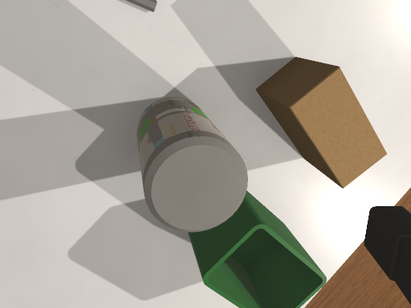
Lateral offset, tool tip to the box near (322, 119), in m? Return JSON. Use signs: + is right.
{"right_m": 0.100}
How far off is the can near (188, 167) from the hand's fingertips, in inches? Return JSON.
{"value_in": 4.2}
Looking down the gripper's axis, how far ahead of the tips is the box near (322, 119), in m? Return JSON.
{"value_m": 0.174}
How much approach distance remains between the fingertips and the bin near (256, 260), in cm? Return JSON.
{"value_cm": 24.1}
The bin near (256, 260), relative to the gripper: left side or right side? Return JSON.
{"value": "right"}
